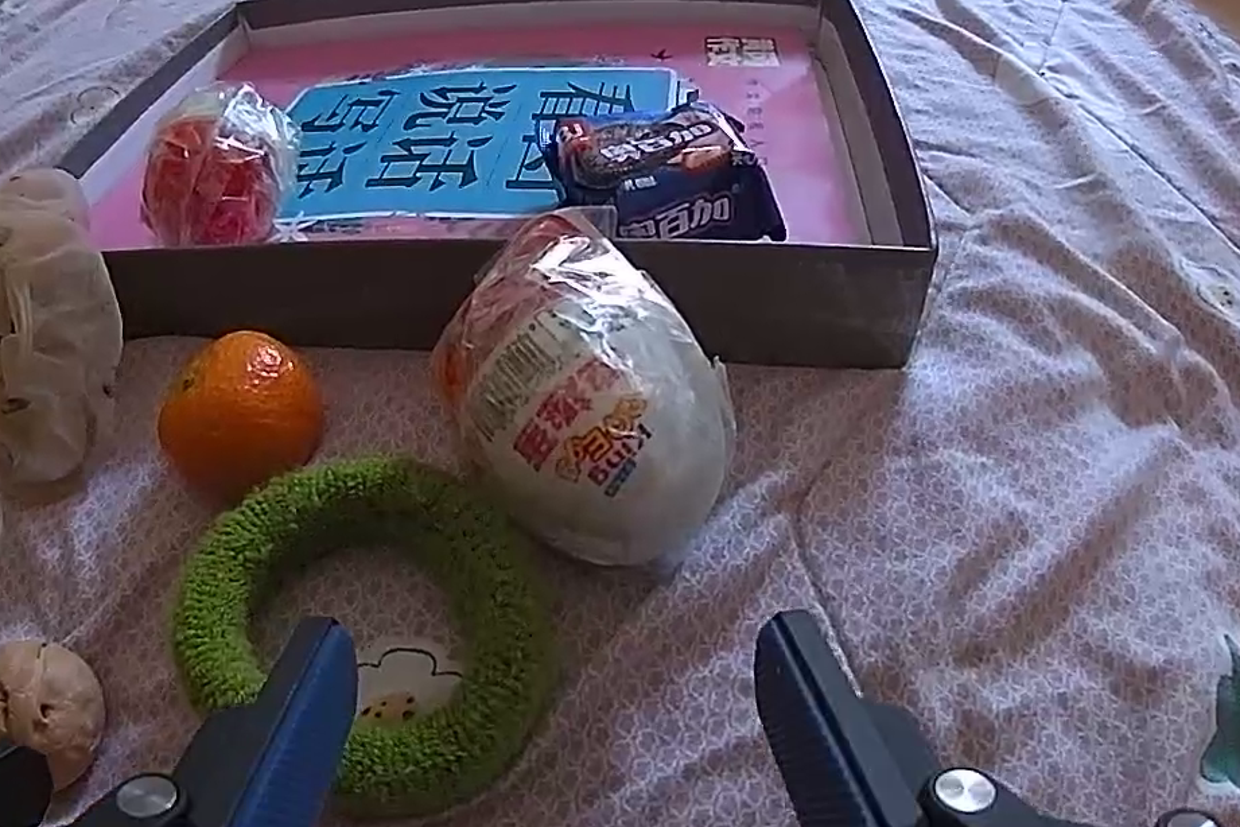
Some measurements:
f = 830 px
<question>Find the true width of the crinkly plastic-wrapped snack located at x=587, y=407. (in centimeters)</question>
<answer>Around 6.3 centimeters, I'd say.</answer>
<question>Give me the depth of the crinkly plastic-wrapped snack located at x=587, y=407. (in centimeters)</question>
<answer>That's 14.5 centimeters.</answer>
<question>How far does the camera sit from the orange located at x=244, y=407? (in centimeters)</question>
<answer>It's 17.5 centimeters away.</answer>
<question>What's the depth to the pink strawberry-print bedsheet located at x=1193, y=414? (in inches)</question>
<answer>About 7.2 inches.</answer>
